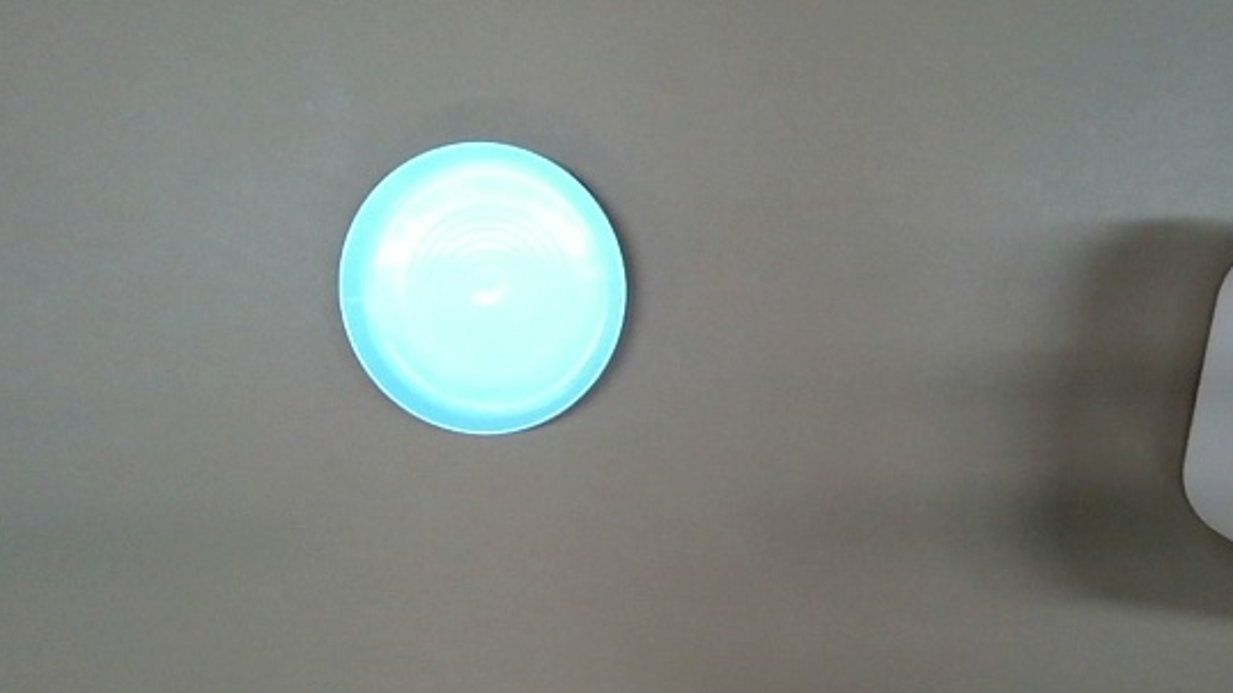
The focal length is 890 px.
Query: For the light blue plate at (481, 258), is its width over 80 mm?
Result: yes
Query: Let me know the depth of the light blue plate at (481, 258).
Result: approx. 57.4 cm
